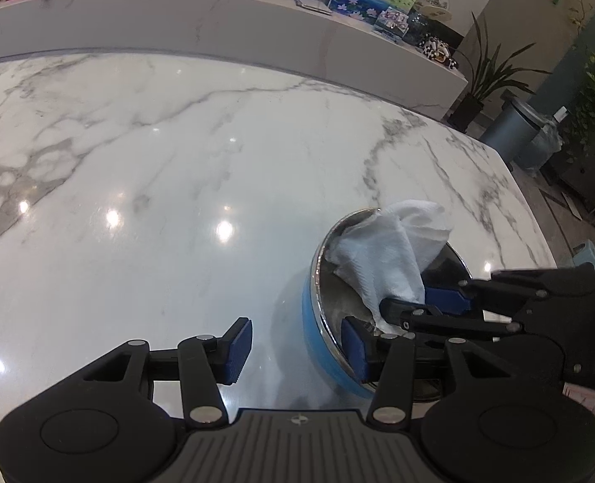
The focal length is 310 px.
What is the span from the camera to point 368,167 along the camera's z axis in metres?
0.346

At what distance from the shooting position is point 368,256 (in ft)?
0.657

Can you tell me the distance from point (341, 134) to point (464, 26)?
157.4 cm

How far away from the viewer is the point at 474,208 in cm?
38.8

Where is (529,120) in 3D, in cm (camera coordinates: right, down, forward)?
(126.9, -67.4, 126.2)

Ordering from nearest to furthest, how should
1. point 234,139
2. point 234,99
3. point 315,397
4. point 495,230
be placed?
point 315,397 < point 234,139 < point 234,99 < point 495,230

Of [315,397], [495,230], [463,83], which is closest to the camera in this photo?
[315,397]

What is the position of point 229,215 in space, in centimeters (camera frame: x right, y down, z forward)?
(-5.5, -2.1, 24.8)

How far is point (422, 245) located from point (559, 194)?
2790 mm

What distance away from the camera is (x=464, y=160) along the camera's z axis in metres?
0.462

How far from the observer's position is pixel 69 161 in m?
0.222

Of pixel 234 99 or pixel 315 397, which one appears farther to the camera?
pixel 234 99

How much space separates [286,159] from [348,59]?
1185 mm

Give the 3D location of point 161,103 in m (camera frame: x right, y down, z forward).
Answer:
(-0.151, -0.155, 0.299)

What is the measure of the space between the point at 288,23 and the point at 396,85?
0.592m

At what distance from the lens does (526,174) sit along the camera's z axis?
173.3 cm

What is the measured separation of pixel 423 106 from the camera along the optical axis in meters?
1.423

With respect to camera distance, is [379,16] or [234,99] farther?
[379,16]

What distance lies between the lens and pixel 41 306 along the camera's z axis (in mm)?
156

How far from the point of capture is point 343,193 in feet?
1.006

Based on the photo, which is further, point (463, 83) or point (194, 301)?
point (463, 83)

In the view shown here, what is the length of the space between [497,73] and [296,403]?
179.5cm

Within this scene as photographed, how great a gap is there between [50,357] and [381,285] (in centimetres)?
22.7
